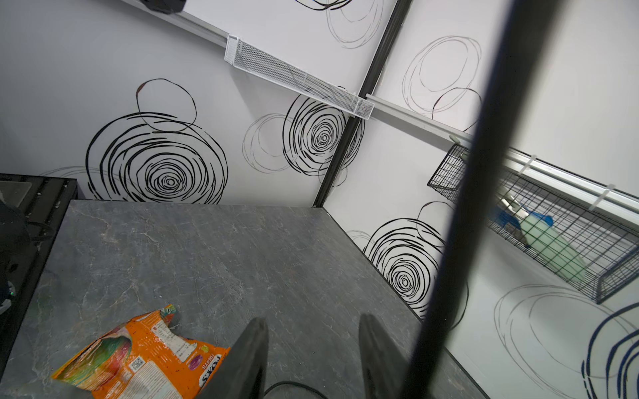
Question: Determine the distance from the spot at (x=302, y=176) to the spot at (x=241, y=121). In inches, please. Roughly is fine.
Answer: 12 inches

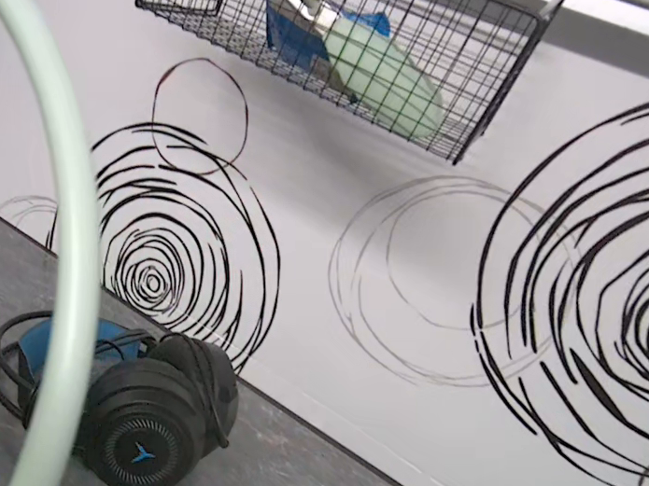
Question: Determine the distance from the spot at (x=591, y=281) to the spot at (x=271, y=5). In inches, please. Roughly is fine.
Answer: 14 inches

